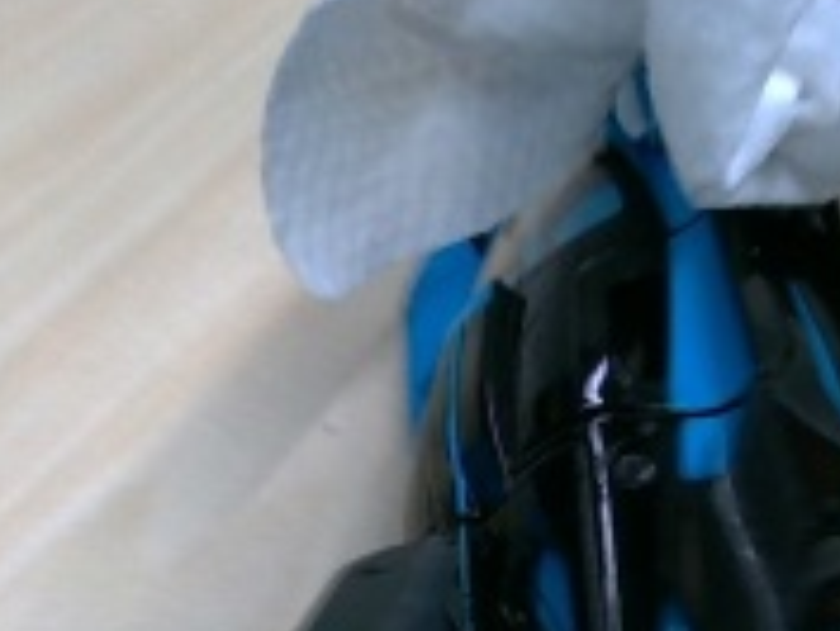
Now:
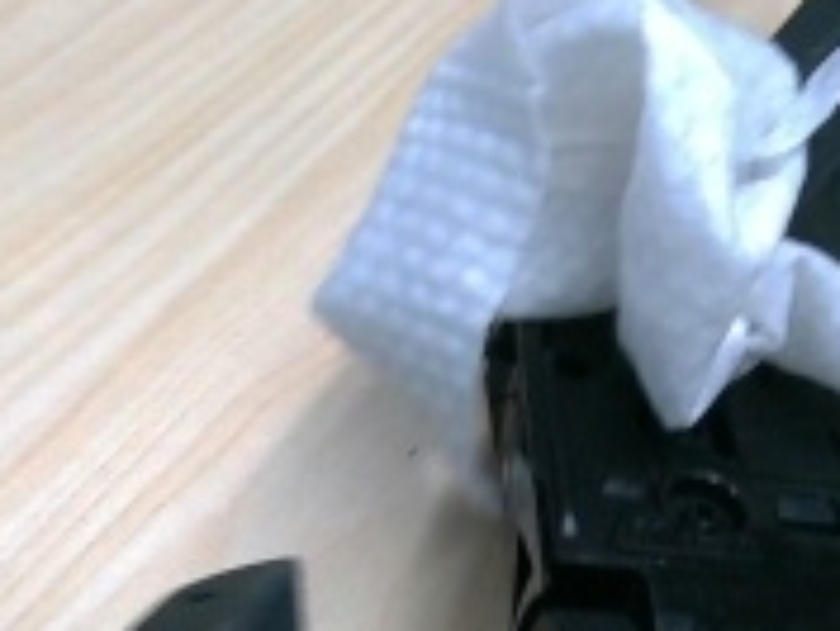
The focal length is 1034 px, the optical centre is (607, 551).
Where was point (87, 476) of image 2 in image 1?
[7, 448]
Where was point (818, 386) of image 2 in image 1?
moved
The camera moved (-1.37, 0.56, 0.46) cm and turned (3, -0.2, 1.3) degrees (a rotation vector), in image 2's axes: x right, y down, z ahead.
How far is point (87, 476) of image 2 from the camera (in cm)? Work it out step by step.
Same point in image 1: (7, 448)
Lens distortion: small
With the camera's turn undone = (7, 448) rotated by (-3, 0.2, -1.3) degrees = (12, 516)
Parallax in x = 12 − 87 = -75 px
Pixels from centre = 12 − 607 = -595 px
Depth = (focal length × move right − pixels from centre × move ahead) / parallax = (1034 × (-1.37) − (-595) × 0.46) / (-75) = (-1416.58 − (-273.7)) / (-75) = -1142.88 / (-75) = 15.2 cm
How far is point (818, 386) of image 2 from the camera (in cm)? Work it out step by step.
Same point in image 1: it moved, so can't triangulate
Estimated depth ≈ 11.5 cm
